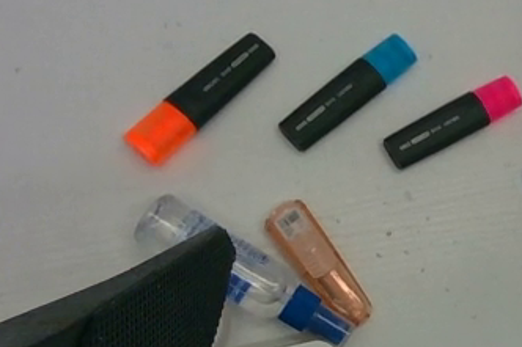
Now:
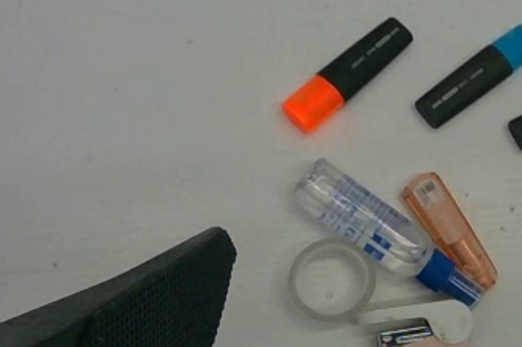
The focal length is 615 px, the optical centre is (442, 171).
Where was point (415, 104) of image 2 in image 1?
[279, 126]
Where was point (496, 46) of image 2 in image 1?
[366, 59]
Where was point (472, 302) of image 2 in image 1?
[340, 340]
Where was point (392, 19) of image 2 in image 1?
[251, 35]
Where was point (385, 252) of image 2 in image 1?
[242, 292]
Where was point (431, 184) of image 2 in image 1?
[295, 213]
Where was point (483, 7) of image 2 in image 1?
[355, 16]
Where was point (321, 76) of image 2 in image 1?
[169, 102]
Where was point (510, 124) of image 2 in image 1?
[385, 142]
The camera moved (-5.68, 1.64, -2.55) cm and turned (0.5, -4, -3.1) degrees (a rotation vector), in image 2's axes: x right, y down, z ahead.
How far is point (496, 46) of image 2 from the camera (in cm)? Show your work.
Match in image 1: (366, 59)
Lens distortion: small
With the camera's turn undone = (366, 59) rotated by (-0.5, 4, 3.1) degrees = (415, 62)
Parallax in x = 415 - 496 = -81 px
Pixels from centre = 415 - 442 = -27 px
Depth = (focal length · move right - pixels from centre · move ahead) / parallax = (615 · (-5.68) - (-27) · (-2.55)) / (-81) = (-3493.2 - 68.85) / (-81) = -3562.05 / (-81) = 44.0 cm
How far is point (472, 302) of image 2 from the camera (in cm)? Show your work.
Match in image 1: (340, 340)
Lens distortion: small
With the camera's turn undone = (340, 340) rotated by (-0.5, 4, 3.1) degrees = (374, 340)
Parallax in x = 374 - 472 = -98 px
Pixels from centre = 374 - 442 = -68 px
Depth = (focal length · move right - pixels from centre · move ahead) / parallax = (615 · (-5.68) - (-68) · (-2.55)) / (-98) = (-3493.2 - 173.4) / (-98) = -3666.6 / (-98) = 37.4 cm
